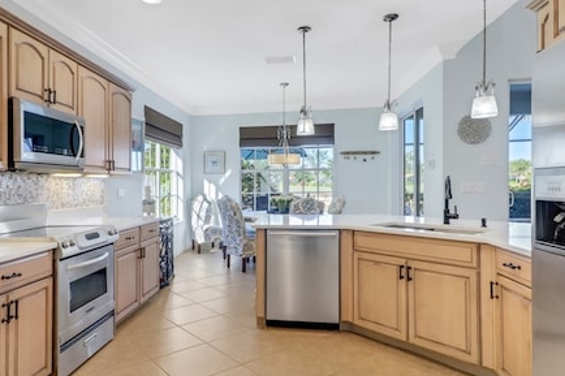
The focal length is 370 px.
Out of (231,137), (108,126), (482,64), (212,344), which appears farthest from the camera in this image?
(231,137)

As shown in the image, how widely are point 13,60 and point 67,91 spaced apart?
21.7 inches

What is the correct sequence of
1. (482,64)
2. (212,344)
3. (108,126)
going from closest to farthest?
(212,344)
(108,126)
(482,64)

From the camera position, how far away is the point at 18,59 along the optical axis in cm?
226

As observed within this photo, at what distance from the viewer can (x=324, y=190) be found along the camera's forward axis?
23.3ft

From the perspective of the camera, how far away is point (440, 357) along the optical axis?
2581 millimetres

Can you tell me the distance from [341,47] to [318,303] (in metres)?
2.81

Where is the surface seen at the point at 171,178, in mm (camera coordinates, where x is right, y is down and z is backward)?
(-1934, -150, -6196)

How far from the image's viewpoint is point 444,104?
4.46 metres

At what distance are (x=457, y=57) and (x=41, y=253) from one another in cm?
449

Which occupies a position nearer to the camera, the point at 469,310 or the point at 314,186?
the point at 469,310

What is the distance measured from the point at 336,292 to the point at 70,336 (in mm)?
1979

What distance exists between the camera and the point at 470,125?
4426mm

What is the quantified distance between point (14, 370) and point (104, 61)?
126 inches

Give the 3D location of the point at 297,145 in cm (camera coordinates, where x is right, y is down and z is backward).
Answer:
(25, -80, -710)

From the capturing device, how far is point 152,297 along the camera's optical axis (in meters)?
3.74

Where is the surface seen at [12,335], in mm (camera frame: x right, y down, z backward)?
(-1395, 760, -1738)

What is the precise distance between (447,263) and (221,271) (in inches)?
130

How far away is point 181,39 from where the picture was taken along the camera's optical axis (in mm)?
3774

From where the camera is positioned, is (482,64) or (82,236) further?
(482,64)

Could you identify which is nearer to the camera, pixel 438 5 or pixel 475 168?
pixel 438 5

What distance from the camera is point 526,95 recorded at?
15.2 ft

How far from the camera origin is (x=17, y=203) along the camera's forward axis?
8.43 feet
